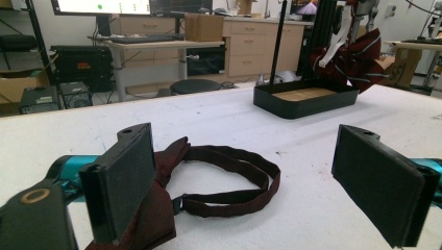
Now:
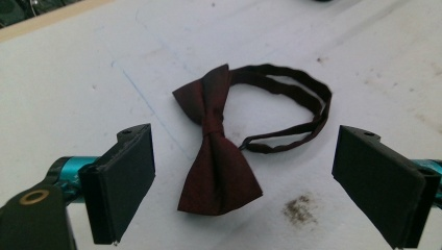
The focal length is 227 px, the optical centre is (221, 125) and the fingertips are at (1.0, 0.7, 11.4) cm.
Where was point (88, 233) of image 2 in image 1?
out of view
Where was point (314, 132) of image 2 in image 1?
[258, 200]
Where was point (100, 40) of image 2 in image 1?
[97, 123]
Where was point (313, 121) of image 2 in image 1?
[258, 189]
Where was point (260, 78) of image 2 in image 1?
[217, 155]
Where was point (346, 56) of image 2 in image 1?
[303, 153]
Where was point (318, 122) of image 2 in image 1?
[263, 190]
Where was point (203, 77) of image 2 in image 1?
[166, 149]
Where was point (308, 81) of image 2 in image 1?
[260, 162]
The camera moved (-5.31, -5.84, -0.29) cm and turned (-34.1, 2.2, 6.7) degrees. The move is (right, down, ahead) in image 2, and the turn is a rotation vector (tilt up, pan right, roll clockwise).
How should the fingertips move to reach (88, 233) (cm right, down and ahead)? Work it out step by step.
Same point in image 1: out of view, so can't triangulate
Depth ≈ 15.3 cm
Right of the camera ≈ -9.1 cm
Down from the camera ≈ 7.4 cm
Offset = (right, down, depth) - fingertips = (-9.1, 7.4, 15.3) - (1.0, 0.7, 11.4) = (-10.1, 6.7, 3.9) cm
Between the fingers? no
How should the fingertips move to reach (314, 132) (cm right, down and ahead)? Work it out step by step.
Same point in image 1: (258, 200)
Lens distortion: small
Corrected for the turn = (258, 200) rotated by (34.1, -2.2, -6.7) degrees = (249, 57)
Shift in y = 57 - 132 = -75 px
Pixels from centre = 57 - 125 = -68 px
Depth = (focal length * move down - pixels from centre * move ahead) / shift = (227 * (-5.84) - (-68) * (-0.29)) / (-75) = (-1325.68 - 19.72) / (-75) = -1345.4 / (-75) = 17.9 cm
Right of the camera = (x - centre x) * depth / focal length = (314 - 221) * 17.9 / 227 = 7.3 cm
Down from the camera = (y - centre y) * depth / focal length = (132 - 125) * 17.9 / 227 = 0.6 cm
Offset = (right, down, depth) - fingertips = (7.3, 0.6, 17.9) - (1.0, 0.7, 11.4) = (6.3, -0.1, 6.5) cm
Between the fingers? no
